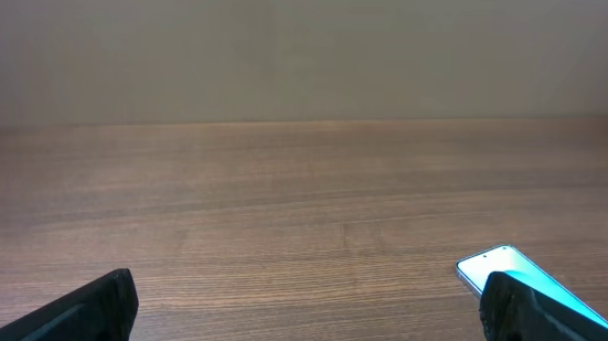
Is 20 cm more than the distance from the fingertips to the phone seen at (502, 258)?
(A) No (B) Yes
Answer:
(A)
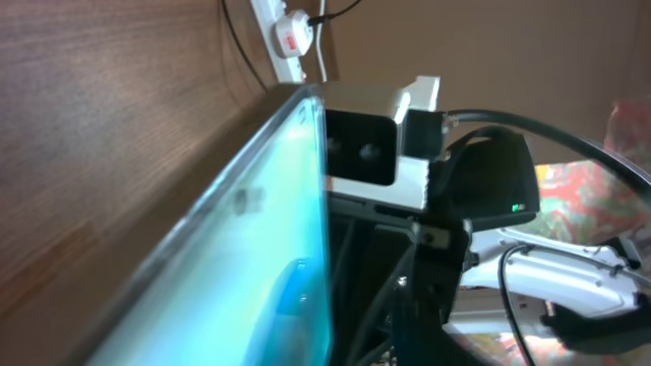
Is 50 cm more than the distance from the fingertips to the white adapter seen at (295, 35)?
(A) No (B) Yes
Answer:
(B)
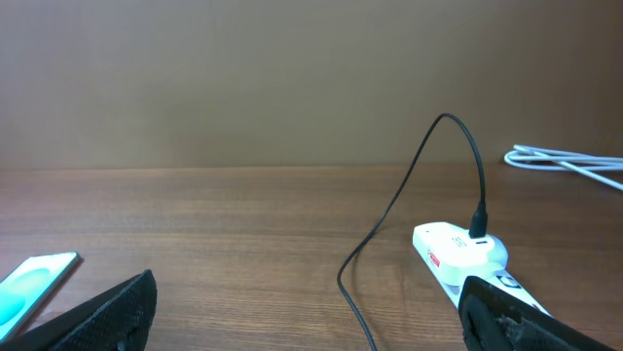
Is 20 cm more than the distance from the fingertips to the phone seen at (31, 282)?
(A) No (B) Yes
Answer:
(A)
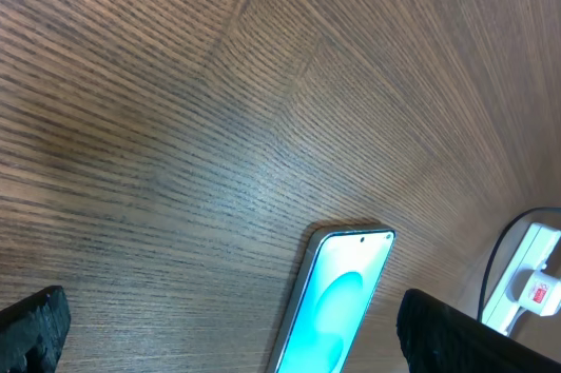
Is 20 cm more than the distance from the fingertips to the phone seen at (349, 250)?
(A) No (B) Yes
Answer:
(B)
